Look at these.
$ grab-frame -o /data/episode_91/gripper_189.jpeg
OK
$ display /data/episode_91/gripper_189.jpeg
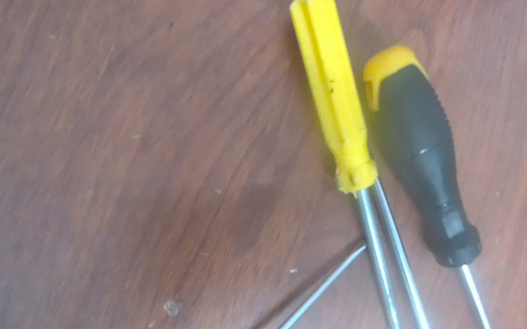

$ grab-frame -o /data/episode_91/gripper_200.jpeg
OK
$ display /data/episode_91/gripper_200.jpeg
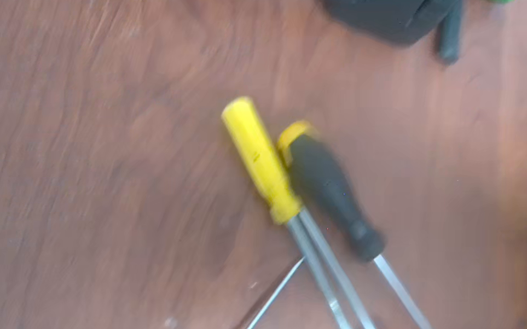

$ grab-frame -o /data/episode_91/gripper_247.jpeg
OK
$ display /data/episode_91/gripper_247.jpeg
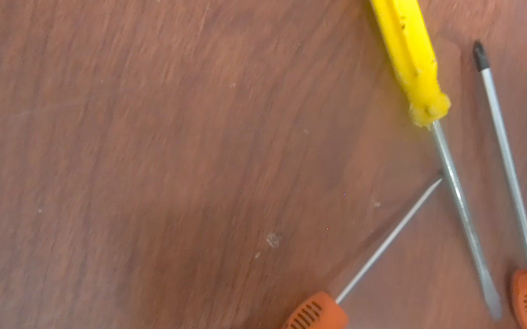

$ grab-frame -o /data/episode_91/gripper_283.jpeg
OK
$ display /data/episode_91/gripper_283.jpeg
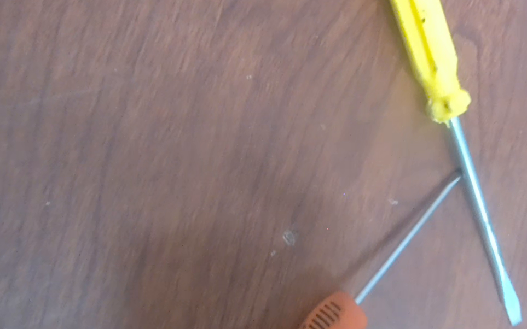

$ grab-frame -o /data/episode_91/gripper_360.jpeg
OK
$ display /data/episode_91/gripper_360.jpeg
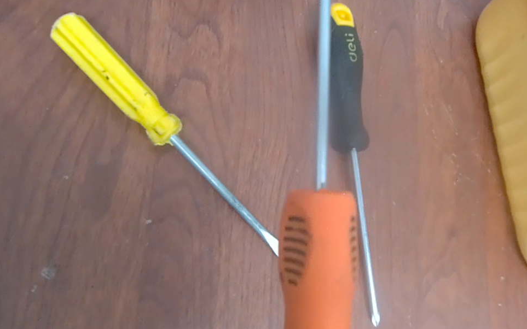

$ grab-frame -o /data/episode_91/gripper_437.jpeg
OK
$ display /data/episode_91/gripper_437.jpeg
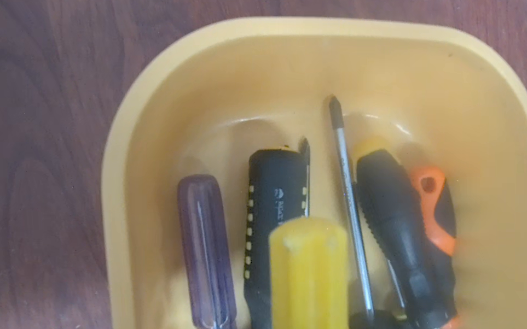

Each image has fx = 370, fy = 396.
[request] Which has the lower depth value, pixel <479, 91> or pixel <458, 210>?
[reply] pixel <479, 91>
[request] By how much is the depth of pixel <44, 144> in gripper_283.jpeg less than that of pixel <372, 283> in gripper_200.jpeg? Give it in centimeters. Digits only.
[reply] 10
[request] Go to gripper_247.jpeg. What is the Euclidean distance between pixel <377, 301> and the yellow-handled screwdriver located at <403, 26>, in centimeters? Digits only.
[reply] 10
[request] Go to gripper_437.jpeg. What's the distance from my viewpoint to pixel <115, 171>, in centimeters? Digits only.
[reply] 11
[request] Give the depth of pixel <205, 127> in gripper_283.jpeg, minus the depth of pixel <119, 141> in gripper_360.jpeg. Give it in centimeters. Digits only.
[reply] -7
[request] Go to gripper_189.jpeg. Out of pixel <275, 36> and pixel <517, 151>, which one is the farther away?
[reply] pixel <517, 151>
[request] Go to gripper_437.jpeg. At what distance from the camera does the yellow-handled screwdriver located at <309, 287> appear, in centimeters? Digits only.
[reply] 7
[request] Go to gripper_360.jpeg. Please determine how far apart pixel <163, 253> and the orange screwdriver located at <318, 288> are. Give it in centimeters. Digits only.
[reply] 14
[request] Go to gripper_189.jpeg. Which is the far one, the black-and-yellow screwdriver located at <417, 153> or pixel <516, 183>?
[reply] pixel <516, 183>
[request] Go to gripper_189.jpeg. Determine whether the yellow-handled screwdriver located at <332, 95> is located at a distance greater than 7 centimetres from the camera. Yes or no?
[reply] Yes.
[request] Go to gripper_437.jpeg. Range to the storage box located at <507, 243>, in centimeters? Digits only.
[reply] 16
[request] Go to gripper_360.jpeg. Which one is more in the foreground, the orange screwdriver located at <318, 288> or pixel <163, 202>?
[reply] orange screwdriver located at <318, 288>
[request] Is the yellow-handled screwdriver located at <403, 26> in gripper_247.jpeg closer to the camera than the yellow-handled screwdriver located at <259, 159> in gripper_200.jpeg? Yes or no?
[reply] Yes.
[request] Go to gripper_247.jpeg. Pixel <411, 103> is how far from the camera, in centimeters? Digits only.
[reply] 15
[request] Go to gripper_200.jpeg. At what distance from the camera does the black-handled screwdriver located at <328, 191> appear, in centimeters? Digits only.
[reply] 21
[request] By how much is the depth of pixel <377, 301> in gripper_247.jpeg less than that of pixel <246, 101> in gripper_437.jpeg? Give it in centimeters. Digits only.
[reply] 2
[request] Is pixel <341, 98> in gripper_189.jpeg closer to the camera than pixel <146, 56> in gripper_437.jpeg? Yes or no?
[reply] Yes.
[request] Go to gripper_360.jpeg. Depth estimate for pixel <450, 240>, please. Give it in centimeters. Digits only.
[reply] 24
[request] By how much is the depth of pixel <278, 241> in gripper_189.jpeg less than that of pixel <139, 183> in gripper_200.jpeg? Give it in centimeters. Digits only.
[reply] 6
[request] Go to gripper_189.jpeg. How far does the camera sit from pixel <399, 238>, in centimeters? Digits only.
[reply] 15
